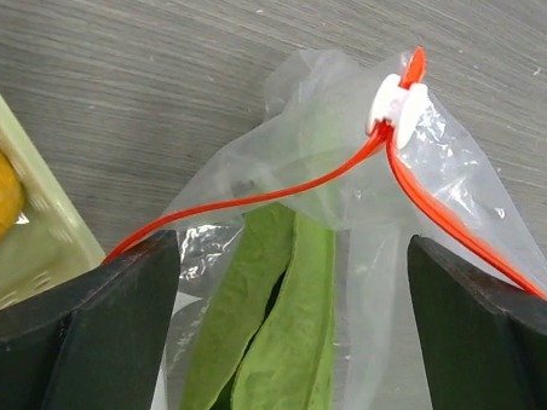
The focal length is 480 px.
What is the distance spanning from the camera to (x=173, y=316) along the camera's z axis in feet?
0.86

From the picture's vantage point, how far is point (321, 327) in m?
0.21

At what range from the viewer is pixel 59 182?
242 millimetres

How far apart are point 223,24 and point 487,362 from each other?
0.817 feet

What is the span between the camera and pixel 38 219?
0.23 m

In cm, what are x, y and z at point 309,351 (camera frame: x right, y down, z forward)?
(1.6, 6.4, 20.8)

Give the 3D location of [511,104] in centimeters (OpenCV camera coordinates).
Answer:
(21.4, -9.1, 41.2)

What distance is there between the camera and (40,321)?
82mm

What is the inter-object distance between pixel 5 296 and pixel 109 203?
0.06 m

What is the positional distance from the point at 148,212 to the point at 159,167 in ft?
0.08

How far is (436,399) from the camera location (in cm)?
11.9

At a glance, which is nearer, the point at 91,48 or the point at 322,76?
the point at 91,48

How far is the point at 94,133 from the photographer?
0.25 metres

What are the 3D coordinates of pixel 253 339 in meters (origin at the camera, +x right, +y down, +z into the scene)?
(-0.008, 0.054, 0.194)

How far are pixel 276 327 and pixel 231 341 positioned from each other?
20 millimetres

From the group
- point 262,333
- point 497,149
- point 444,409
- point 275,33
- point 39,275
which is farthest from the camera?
point 497,149

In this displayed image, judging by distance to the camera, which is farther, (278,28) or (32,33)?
(278,28)

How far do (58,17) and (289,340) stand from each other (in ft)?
0.64

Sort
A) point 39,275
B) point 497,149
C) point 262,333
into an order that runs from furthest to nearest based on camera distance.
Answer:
point 497,149 > point 39,275 > point 262,333

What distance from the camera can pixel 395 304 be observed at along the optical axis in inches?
13.55

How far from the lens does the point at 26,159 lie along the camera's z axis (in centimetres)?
16.1

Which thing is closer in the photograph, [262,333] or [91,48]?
[262,333]

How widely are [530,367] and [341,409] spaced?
27.7 cm
